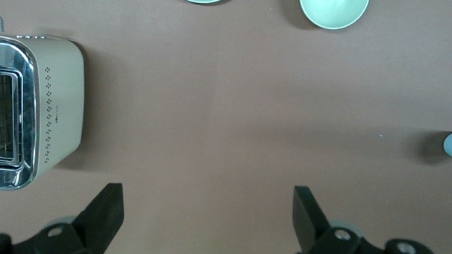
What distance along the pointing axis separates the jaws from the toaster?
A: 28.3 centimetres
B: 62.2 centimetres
A
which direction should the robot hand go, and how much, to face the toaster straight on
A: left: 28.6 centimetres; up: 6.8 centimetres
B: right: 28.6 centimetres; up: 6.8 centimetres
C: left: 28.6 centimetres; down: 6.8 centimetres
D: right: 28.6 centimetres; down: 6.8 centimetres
A
